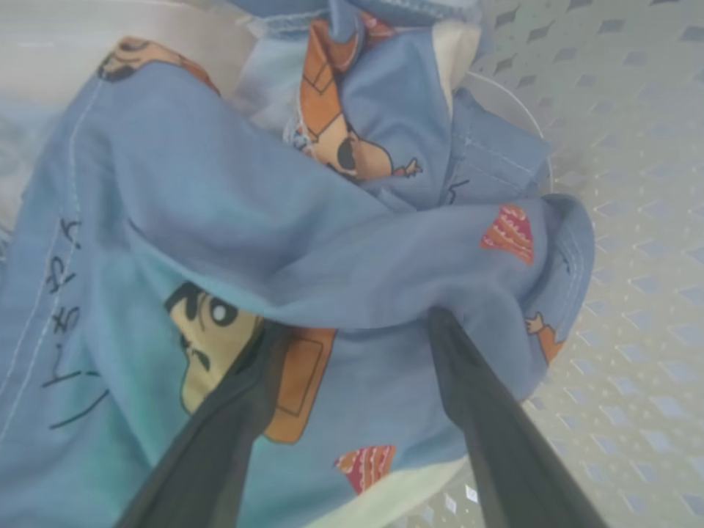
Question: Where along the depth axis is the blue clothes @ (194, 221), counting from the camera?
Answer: 8.1cm

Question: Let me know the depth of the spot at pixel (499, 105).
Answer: 12.2cm

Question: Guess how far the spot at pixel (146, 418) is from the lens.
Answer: 9.1cm

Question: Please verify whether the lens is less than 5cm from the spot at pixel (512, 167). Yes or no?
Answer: No

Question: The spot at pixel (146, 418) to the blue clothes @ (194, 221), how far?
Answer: 5.2cm

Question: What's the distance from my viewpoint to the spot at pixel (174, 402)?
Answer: 9.3cm

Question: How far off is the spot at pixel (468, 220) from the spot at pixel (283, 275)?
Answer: 4.7cm

